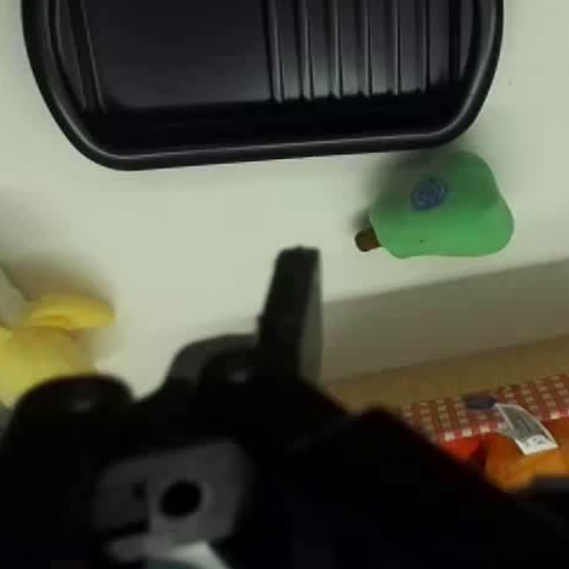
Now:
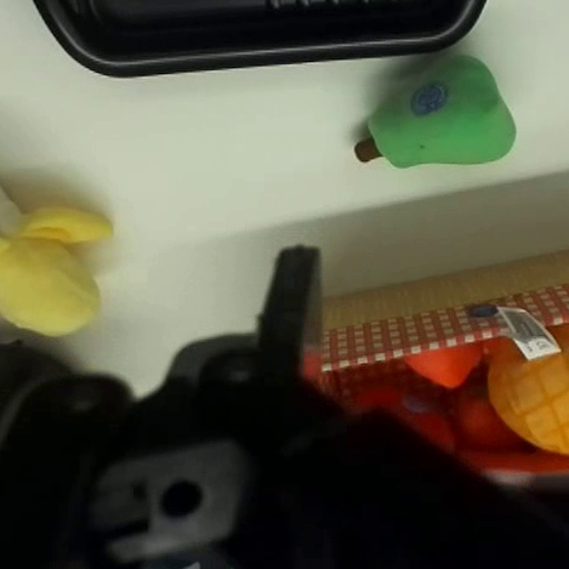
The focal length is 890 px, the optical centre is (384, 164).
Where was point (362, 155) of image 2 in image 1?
[361, 245]
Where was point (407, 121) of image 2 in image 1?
[406, 216]
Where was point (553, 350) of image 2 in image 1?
[550, 445]
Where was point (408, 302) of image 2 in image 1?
[406, 391]
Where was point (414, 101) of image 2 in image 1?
[414, 196]
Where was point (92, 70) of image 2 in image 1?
[98, 163]
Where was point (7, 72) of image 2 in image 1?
[15, 163]
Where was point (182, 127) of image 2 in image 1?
[185, 217]
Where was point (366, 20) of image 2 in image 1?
[368, 114]
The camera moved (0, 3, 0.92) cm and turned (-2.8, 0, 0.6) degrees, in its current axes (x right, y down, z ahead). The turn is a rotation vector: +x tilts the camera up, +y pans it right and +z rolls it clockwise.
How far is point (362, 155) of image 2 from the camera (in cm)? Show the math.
Same point in image 1: (361, 245)
Lens distortion: small
Without the rotation = (361, 245) rotated by (2.8, 0, -0.6) degrees = (362, 202)
Shift in y = 202 - 155 = 47 px
Pixels from centre = 202 - 164 = 38 px
Depth = (focal length * move down - pixels from centre * move ahead) / shift = (890 * 3 - 38 * 0.92) / 47 = (2670 - 34.96) / 47 = 2635.04 / 47 = 56.1 cm
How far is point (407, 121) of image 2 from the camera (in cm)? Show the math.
Same point in image 1: (406, 216)
Lens distortion: small
Without the rotation = (406, 216) rotated by (2.8, 0, -0.6) degrees = (406, 172)
Shift in y = 172 - 121 = 51 px
Pixels from centre = 172 - 164 = 8 px
Depth = (focal length * move down - pixels from centre * move ahead) / shift = (890 * 3 - 8 * 0.92) / 51 = (2670 - 7.36) / 51 = 2662.64 / 51 = 52.2 cm
